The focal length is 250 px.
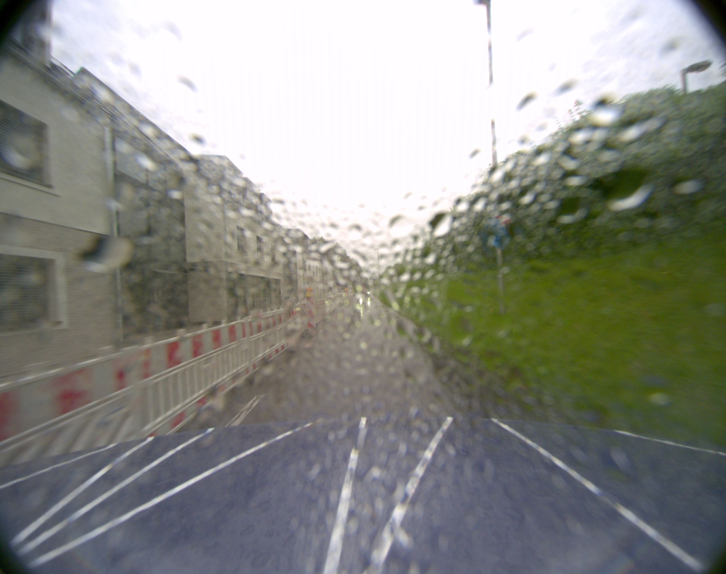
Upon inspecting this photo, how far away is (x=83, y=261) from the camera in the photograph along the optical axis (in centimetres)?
597

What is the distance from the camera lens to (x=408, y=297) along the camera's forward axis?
63.3 ft

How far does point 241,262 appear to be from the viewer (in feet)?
45.5

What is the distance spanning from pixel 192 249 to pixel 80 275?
6.43 metres

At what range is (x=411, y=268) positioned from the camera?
28.5 metres

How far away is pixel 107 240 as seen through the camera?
6476 millimetres

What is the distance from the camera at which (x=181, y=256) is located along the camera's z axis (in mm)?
11932

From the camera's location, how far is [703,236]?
4.61m

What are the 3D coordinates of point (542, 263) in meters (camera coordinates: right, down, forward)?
(6.02, -0.90, 8.60)

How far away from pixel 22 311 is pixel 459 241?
16.3 metres

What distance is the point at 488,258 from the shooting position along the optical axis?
12384mm

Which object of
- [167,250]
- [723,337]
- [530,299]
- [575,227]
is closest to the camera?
[723,337]

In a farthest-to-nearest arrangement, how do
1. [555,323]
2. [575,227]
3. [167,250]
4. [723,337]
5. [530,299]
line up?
[167,250], [575,227], [530,299], [555,323], [723,337]

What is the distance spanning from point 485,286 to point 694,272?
5.76 meters

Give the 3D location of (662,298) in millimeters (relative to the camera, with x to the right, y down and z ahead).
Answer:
(4622, 137, 3956)

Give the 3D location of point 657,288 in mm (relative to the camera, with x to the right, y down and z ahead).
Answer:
(4809, -20, 4183)

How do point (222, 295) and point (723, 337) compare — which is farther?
point (222, 295)

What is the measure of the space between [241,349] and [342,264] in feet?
194

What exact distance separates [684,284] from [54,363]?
11567mm

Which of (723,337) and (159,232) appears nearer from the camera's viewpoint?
(723,337)

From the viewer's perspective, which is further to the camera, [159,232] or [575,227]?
[159,232]

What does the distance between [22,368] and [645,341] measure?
410 inches

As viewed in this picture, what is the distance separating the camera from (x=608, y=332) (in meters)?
4.09
